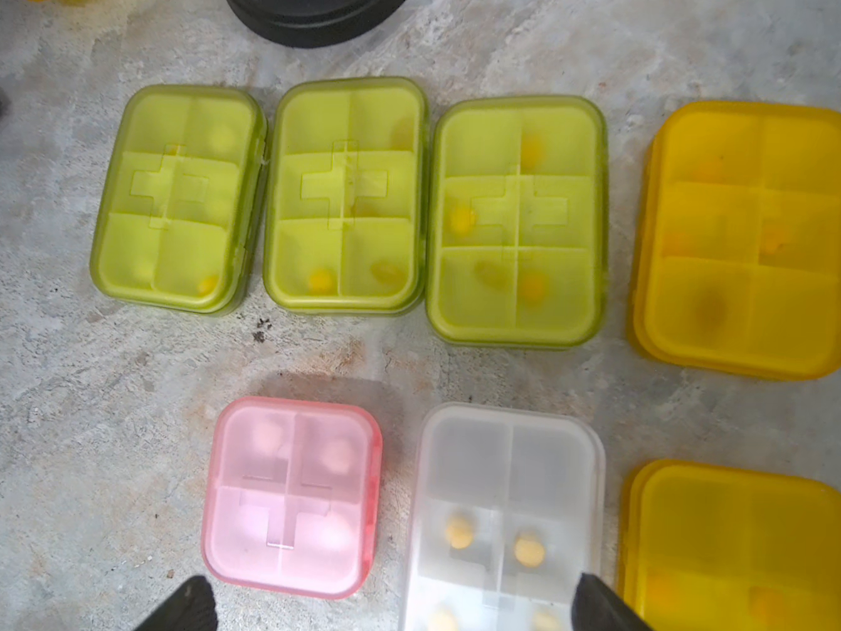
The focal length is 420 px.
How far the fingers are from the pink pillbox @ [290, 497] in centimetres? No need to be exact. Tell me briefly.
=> About 8 cm straight-line.
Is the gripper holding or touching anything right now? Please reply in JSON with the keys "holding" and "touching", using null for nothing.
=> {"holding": null, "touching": null}
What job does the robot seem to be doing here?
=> Probably sorting or picking up pillboxes
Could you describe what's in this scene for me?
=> Several translucent plastic pill organizers in green, yellow, pink and clear white lie on a mottled grey surface. Many of their compartments hold small round pale or yellowish items that look like pills. Dark gripper tips show at the bottom edge, and part of a black rounded object is visible at the top.
